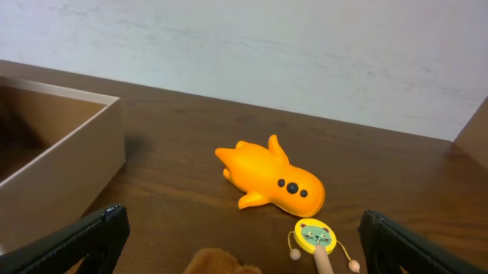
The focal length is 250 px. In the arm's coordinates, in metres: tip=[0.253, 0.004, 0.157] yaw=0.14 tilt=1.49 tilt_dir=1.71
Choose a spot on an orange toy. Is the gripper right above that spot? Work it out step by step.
Orange toy: at (275, 183)
Going straight down, the gripper lands: below the picture
Offset right in the picture ≈ 0.052 m
Offset up in the picture ≈ 0.171 m
Picture right, in the arm's axes = (cos(yaw), sin(yaw)) = (cos(0.14), sin(0.14)) = (0.990, 0.140)
Picture up, in the arm's axes = (-sin(yaw), cos(yaw)) = (-0.140, 0.990)
Move = offset right × picture right + offset up × picture up = 0.052 × (0.990, 0.140) + 0.171 × (-0.140, 0.990) = (0.028, 0.177) m
New position = tip + move = (0.253, 0.004) + (0.028, 0.177) = (0.281, 0.181) m
Distance to move = √(0.028² + 0.177²) = 0.179 m
Lined up (within 0.02 m)? 0.179 ≥ 0.02, so no
